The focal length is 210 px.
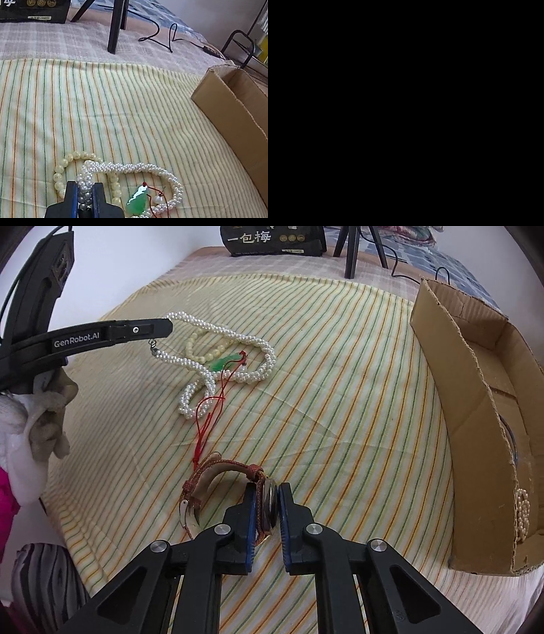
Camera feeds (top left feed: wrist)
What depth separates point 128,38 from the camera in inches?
16.61

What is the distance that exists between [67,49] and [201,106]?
8.94 inches

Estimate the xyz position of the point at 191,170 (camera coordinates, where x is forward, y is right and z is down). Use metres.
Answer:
(0.225, 0.069, 0.067)

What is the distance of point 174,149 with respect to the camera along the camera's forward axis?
23.5cm

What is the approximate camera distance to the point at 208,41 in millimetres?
2112

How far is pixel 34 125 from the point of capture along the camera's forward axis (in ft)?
0.59

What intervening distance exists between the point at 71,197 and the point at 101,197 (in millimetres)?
15

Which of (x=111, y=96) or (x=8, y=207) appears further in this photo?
(x=111, y=96)

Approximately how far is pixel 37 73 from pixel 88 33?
0.587 ft

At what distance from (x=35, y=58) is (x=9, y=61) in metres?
0.04

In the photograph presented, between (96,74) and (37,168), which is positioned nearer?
(37,168)

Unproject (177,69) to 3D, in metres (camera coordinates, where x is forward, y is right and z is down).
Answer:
(0.404, 0.090, -0.079)

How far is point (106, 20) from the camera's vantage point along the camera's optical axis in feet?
1.51

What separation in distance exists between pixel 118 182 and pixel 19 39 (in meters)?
0.27

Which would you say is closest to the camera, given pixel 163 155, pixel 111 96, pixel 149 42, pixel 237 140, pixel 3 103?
pixel 3 103

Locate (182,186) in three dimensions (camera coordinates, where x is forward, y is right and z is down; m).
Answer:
(0.197, 0.052, 0.076)

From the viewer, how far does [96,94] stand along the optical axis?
24.6 cm

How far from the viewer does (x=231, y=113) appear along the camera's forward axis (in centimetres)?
27.7

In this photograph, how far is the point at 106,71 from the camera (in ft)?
0.96

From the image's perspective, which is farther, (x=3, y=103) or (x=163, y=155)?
(x=163, y=155)

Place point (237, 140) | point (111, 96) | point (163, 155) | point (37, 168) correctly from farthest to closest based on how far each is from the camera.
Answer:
point (237, 140) → point (111, 96) → point (163, 155) → point (37, 168)

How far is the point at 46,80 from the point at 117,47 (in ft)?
0.60

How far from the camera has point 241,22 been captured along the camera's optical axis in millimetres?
2002
